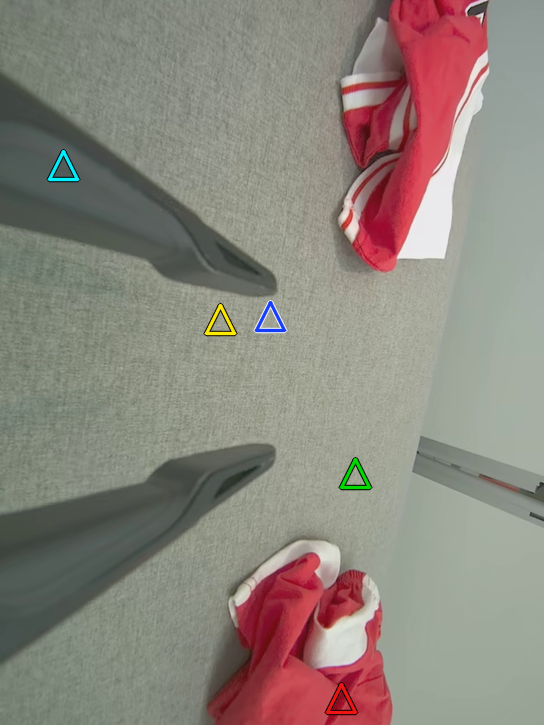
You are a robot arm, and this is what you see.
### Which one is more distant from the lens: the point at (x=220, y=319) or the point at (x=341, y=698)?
the point at (x=341, y=698)

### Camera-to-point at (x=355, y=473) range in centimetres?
approx. 29.5 cm

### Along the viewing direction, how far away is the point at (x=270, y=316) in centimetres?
approx. 20.0 cm

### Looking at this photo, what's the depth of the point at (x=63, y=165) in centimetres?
approx. 5.6 cm

